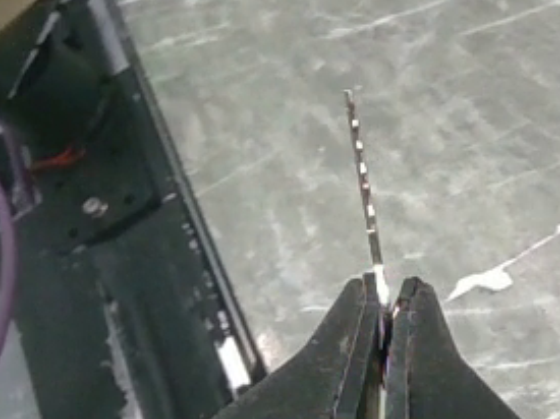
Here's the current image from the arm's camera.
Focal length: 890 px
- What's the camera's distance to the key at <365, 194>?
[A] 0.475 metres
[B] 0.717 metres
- A
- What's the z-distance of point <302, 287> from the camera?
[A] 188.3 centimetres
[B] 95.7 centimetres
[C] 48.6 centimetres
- C
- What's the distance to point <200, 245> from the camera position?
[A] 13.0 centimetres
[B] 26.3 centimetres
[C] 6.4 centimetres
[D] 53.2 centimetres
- D
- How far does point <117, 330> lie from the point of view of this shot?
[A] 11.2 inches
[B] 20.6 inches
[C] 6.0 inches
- B
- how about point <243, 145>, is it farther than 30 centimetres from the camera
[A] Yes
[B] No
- A
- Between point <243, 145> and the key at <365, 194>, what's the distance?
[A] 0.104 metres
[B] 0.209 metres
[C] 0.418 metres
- A
